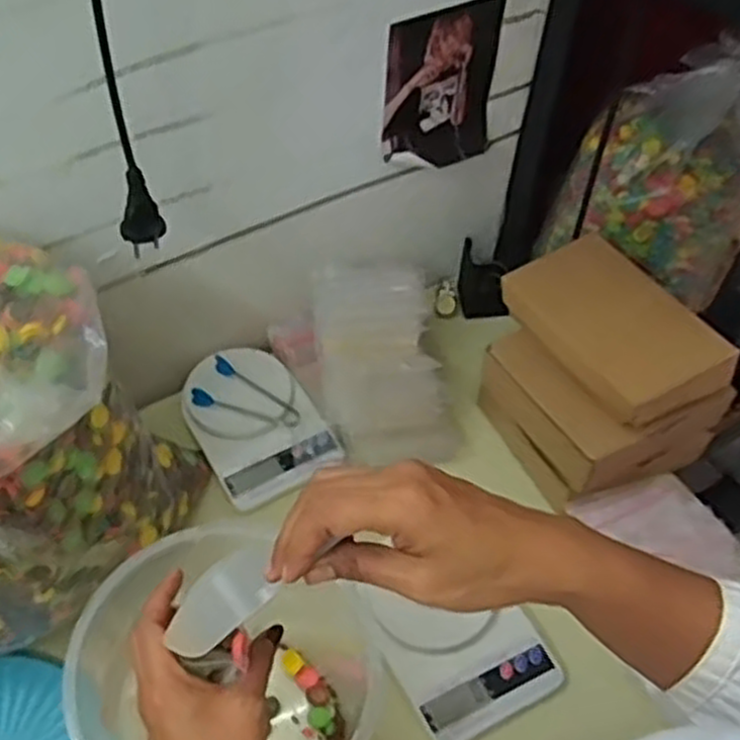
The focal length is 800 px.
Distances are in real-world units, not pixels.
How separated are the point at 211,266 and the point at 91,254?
0.605 feet

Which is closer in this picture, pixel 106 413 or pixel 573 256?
pixel 106 413

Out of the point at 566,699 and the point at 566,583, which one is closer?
the point at 566,583

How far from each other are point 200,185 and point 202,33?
136 mm

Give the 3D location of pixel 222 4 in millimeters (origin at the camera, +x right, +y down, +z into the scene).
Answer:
(-114, -271, 607)

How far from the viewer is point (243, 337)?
2.995ft

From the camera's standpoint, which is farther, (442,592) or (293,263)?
(293,263)

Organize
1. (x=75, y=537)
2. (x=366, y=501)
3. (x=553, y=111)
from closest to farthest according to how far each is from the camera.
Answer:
(x=366, y=501)
(x=75, y=537)
(x=553, y=111)

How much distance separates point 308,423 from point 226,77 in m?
0.35

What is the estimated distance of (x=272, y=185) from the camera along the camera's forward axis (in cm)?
75.5

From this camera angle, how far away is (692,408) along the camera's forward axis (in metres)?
0.75

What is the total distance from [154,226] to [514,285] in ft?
1.15

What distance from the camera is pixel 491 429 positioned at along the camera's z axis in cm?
86.0

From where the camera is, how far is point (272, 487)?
0.80 m

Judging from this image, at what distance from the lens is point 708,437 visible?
0.82 m

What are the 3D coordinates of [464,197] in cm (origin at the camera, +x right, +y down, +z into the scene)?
(9.7, -18.6, 91.2)

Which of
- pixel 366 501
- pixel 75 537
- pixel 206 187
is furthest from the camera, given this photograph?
pixel 206 187

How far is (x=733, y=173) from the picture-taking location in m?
0.82

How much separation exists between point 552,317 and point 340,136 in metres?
0.26

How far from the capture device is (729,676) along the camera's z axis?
40.8cm

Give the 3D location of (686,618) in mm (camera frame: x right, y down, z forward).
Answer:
(151, 122, 404)

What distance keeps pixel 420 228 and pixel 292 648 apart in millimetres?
485

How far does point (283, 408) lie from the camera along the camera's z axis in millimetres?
824
